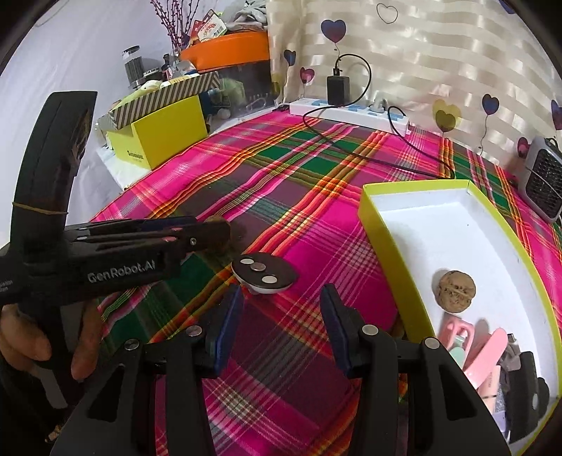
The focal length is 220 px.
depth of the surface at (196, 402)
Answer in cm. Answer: 4.3 cm
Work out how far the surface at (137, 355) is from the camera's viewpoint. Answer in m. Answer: 0.057 m
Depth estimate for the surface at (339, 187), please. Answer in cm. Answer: 22.5 cm
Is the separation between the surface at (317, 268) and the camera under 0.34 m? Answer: Yep
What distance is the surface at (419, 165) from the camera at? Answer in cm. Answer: 25.3 cm
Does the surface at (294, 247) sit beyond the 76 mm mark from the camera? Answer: Yep
